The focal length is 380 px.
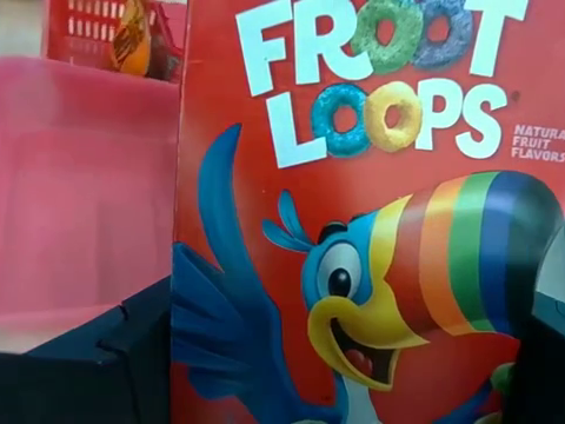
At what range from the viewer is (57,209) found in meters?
0.301

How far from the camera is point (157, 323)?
0.069m

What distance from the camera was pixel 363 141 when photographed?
6.0 cm

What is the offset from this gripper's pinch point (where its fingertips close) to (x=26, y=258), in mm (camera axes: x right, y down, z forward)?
(-196, 15, 167)

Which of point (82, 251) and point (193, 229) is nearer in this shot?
point (193, 229)

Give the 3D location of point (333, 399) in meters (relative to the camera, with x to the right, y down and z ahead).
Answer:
(0.009, 0.033, 0.066)

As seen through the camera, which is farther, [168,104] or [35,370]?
[168,104]

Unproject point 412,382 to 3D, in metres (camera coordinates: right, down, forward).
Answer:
(0.022, 0.029, 0.064)

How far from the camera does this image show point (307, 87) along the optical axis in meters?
0.060

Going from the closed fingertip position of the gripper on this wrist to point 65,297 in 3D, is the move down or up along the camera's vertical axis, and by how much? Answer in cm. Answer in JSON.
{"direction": "down", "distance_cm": 4.3}

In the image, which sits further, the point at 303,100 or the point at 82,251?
the point at 82,251

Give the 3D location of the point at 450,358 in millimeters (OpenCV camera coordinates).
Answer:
(28, 25, 63)

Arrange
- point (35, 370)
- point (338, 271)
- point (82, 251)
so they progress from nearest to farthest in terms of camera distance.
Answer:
point (35, 370) < point (338, 271) < point (82, 251)

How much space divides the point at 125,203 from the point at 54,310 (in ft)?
0.323

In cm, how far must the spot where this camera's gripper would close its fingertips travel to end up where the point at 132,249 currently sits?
24.4

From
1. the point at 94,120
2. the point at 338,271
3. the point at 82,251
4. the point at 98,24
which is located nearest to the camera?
the point at 338,271

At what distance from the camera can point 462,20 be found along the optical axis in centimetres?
5.6

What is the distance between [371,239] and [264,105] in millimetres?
27

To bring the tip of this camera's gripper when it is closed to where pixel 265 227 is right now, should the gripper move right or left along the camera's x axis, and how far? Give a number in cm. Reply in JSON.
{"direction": "left", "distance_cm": 1.8}

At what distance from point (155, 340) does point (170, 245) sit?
0.878 feet

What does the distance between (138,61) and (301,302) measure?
32.4cm

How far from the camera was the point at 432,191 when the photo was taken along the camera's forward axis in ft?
0.195

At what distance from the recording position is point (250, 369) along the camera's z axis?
0.219 ft

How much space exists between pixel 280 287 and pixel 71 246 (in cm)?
27.8

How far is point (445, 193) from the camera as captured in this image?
2.33 inches

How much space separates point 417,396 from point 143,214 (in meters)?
0.301

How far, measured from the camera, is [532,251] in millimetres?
58
